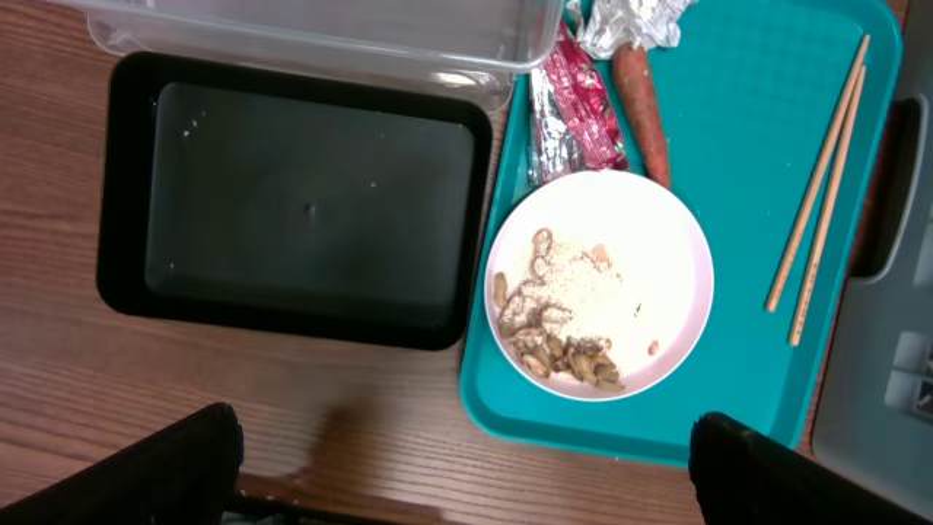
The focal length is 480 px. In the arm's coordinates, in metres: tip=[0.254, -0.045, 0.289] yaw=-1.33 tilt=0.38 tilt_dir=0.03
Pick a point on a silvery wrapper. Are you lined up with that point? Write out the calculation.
Silvery wrapper: at (627, 21)
Spot straight below the gripper: (437, 275)
Gap right in the picture: about 0.139 m
Gap up in the picture: about 0.192 m
Picture right, in the arm's axes = (cos(yaw), sin(yaw)) = (cos(-1.33), sin(-1.33)) = (0.238, -0.971)
Picture up, in the arm's axes = (-sin(yaw), cos(yaw)) = (0.971, 0.238)
Move = gap right * picture right + gap up * picture up = 0.139 * (0.238, -0.971) + 0.192 * (0.971, 0.238) = (0.220, -0.089) m
New position = tip + move = (0.254, -0.045) + (0.220, -0.089) = (0.474, -0.134) m
Length of the move = sqrt(0.220^2 + (-0.089)^2) = 0.237 m
Lined up (within 0.02 m)? 0.237 >= 0.02, so no
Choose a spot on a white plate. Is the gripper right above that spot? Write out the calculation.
White plate: at (607, 209)
Spot straight below the gripper: (437, 275)
Gap right in the picture: about 0.137 m
Gap up in the picture: about 0.055 m
Picture right, in the arm's axes = (cos(yaw), sin(yaw)) = (cos(-1.33), sin(-1.33)) = (0.238, -0.971)
Picture up, in the arm's axes = (-sin(yaw), cos(yaw)) = (0.971, 0.238)
Move = gap right * picture right + gap up * picture up = 0.137 * (0.238, -0.971) + 0.055 * (0.971, 0.238) = (0.086, -0.120) m
New position = tip + move = (0.254, -0.045) + (0.086, -0.120) = (0.340, -0.165) m
Length of the move = sqrt(0.086^2 + (-0.120)^2) = 0.148 m
Lined up (within 0.02 m)? 0.148 >= 0.02, so no
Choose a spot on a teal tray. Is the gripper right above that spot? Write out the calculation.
Teal tray: at (750, 80)
Spot straight below the gripper: (437, 275)
Gap right in the picture: about 0.258 m
Gap up in the picture: about 0.162 m
Picture right, in the arm's axes = (cos(yaw), sin(yaw)) = (cos(-1.33), sin(-1.33)) = (0.238, -0.971)
Picture up, in the arm's axes = (-sin(yaw), cos(yaw)) = (0.971, 0.238)
Move = gap right * picture right + gap up * picture up = 0.258 * (0.238, -0.971) + 0.162 * (0.971, 0.238) = (0.219, -0.212) m
New position = tip + move = (0.254, -0.045) + (0.219, -0.212) = (0.473, -0.257) m
Length of the move = sqrt(0.219^2 + (-0.212)^2) = 0.305 m
Lined up (within 0.02 m)? 0.305 >= 0.02, so no
